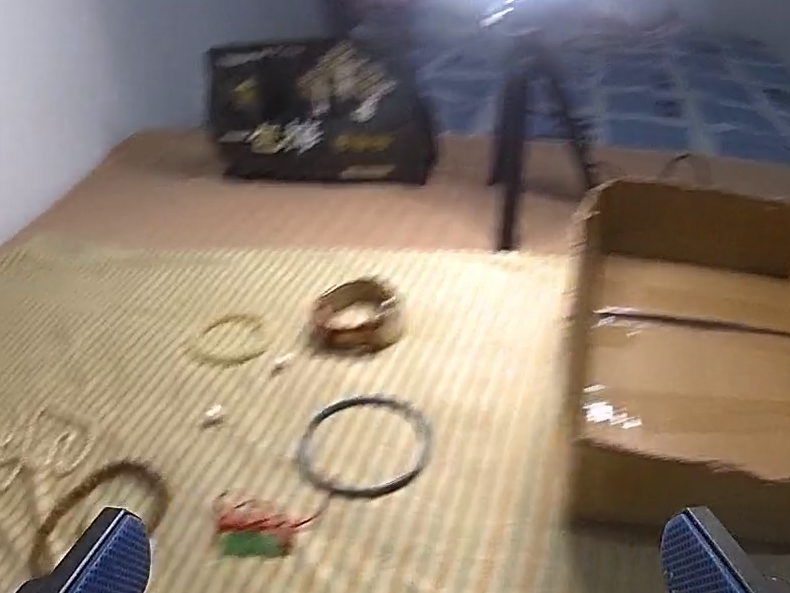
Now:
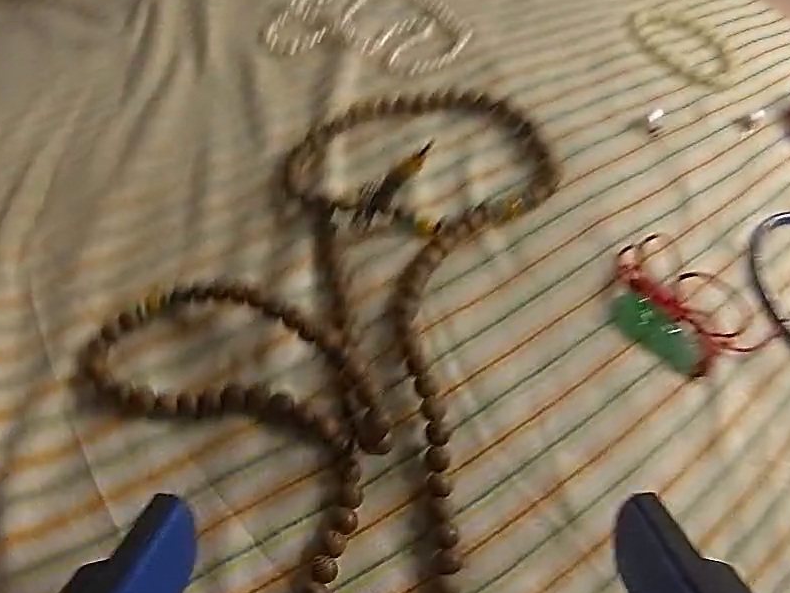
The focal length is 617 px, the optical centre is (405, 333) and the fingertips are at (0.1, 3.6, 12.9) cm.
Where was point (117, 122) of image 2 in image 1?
out of view
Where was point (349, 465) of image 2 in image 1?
out of view
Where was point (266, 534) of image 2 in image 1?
out of view
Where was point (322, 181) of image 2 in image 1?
[54, 561]
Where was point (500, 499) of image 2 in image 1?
out of view
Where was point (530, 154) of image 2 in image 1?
[151, 486]
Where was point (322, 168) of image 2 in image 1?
[51, 554]
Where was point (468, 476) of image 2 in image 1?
out of view
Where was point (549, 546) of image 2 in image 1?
out of view
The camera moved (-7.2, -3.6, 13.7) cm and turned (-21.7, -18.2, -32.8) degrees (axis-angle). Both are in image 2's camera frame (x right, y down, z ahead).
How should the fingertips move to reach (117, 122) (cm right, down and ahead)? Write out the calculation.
Match in image 1: out of view, so can't triangulate
Estimated depth ≈ 19.4 cm
Right of the camera ≈ -10.3 cm
Down from the camera ≈ -7.5 cm
Offset = (right, down, depth) - fingertips = (-10.3, -7.5, 19.4) - (0.1, 3.6, 12.9) = (-10.4, -11.1, 6.5) cm
Is that point where the fingertips would close? no
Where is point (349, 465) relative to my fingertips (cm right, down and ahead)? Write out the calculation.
Match in image 1: out of view, so can't triangulate
Estimated depth ≈ 14.9 cm
Right of the camera = (x - centre x) × depth / focal length = (349 - 405) × 14.9 / 617 = -1.4 cm
Down from the camera = (y - centre y) × depth / focal length = (465 - 333) × 14.9 / 617 = 3.2 cm
Offset = (right, down, depth) - fingertips = (-1.4, 3.2, 14.9) - (0.1, 3.6, 12.9) = (-1.5, -0.4, 2.0) cm
Is that point where the fingertips would close? no
